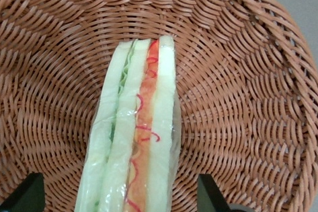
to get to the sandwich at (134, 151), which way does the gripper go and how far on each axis That's 0.3 in to the right, 0.9 in up and 0.5 in back.
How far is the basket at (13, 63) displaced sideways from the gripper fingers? 3.9 in to the left, more or less.
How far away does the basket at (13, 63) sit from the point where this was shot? Roughly 8.8 in.
